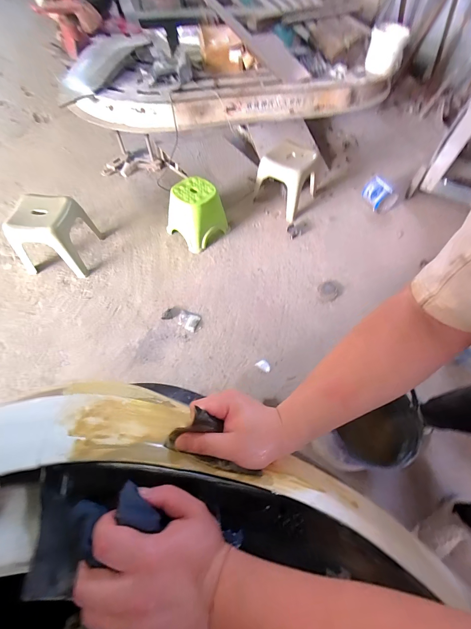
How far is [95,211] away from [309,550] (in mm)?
1959

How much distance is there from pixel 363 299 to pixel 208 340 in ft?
2.768

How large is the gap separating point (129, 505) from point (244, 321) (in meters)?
1.195

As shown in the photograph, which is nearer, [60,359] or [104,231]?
[60,359]

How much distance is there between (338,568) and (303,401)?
0.168m

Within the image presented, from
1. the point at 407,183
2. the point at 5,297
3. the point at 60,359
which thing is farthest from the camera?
the point at 407,183

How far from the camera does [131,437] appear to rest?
29.8cm

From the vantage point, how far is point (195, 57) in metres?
1.587

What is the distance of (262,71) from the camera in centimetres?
146.7

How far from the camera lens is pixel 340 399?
0.327 m

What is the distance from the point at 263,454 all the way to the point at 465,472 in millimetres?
1263

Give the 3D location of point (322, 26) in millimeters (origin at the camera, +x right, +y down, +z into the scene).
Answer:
(597, -1967, 1903)

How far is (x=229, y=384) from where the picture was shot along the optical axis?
49.22 inches

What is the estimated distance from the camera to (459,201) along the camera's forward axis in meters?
1.778

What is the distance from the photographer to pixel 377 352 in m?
0.333

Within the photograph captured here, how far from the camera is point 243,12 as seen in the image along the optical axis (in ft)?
5.473

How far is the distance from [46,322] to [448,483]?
1.907m

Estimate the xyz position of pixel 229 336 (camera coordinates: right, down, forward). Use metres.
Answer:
(-0.027, 0.106, 1.374)

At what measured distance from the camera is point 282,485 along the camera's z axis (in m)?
0.315

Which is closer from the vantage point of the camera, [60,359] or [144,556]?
[144,556]

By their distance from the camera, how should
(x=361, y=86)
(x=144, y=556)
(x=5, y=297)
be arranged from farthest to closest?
(x=361, y=86)
(x=5, y=297)
(x=144, y=556)

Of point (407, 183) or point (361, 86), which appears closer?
point (361, 86)

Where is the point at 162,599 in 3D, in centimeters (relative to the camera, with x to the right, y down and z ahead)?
(-5.6, 21.9, 21.4)
